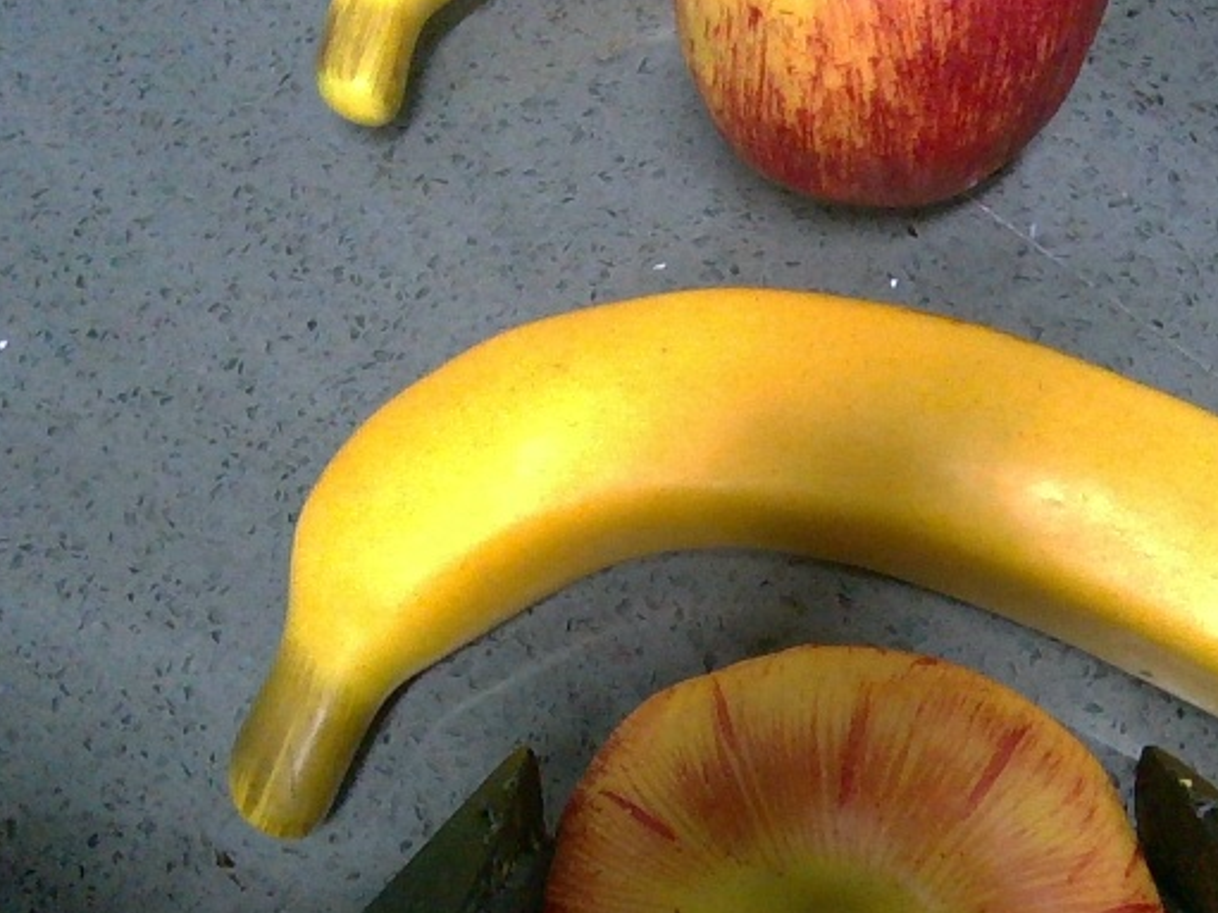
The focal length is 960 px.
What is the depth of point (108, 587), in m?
0.169
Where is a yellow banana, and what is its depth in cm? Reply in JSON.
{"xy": [952, 456], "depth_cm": 12.9}
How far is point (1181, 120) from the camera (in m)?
0.186
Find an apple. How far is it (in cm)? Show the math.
Location: (849, 890)
Edge pixels: (547, 884), (1152, 884)
Size in pixels = 1152 - 547 = 605 px
Actual size: about 5.2 cm
Depth = focal length * actual size / size in pixels = 960 * 5.2 / 605 = 8.3 cm
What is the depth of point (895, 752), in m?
0.081
